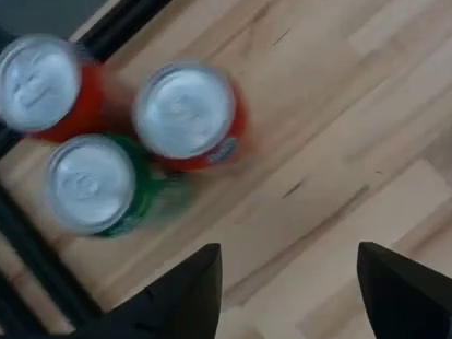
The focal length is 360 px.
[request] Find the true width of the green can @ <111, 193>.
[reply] 58 millimeters.
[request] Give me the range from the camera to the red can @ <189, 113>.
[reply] 196 millimeters.
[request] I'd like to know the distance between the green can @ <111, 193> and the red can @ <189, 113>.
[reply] 63 millimeters.
